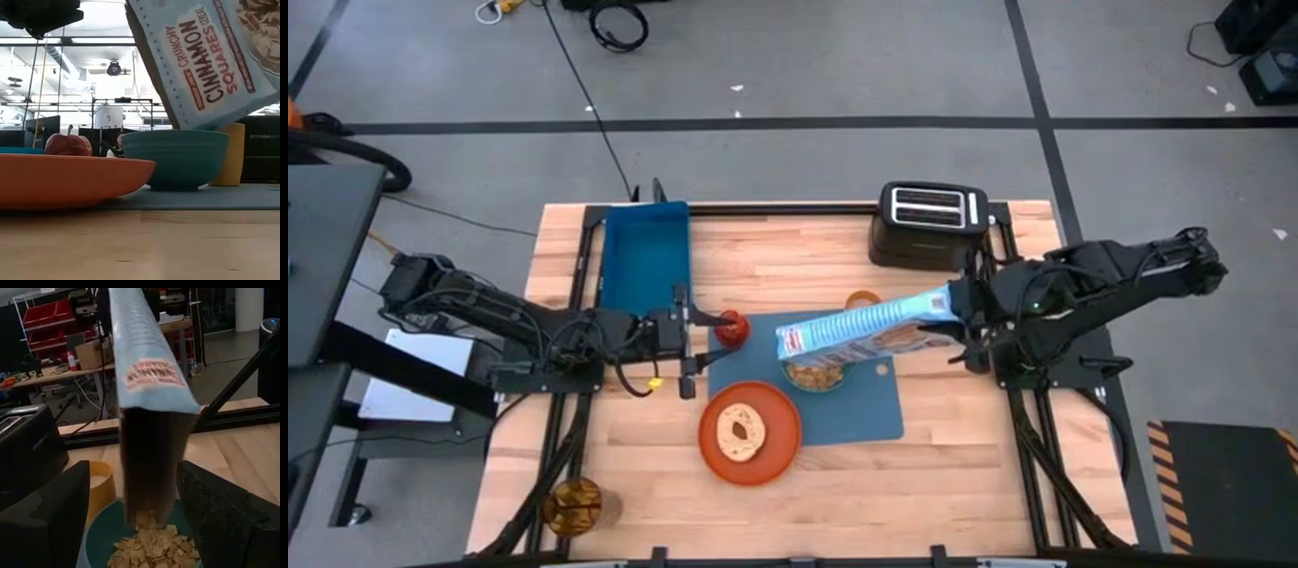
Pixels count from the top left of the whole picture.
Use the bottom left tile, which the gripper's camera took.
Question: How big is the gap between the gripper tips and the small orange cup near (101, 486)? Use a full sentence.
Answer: The gap between the jaw tips and the small orange cup near (101, 486) is about 27.1 centimetres.

